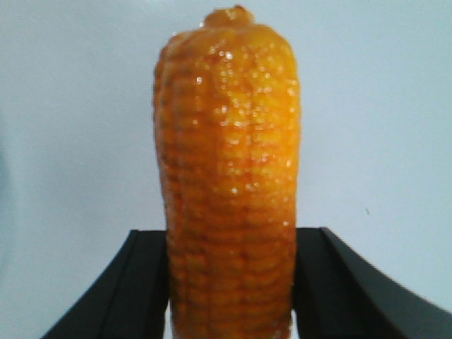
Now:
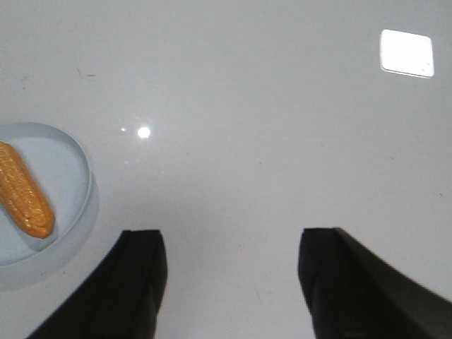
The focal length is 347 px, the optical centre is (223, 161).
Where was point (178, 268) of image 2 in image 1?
out of view
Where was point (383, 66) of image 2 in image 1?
out of view
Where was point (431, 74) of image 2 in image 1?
out of view
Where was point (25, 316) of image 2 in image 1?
out of view
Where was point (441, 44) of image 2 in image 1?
out of view
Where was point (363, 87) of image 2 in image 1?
out of view
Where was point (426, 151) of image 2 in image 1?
out of view
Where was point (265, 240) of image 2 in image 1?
out of view
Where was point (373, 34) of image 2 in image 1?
out of view
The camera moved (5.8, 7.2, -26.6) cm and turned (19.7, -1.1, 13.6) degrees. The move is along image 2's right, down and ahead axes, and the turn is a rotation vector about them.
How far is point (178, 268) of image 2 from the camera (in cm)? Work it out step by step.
Same point in image 1: out of view, so can't triangulate
Depth by eye ≈ 39.8 cm
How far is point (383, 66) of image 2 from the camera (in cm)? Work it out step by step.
Same point in image 1: out of view, so can't triangulate
Depth by eye ≈ 55.7 cm
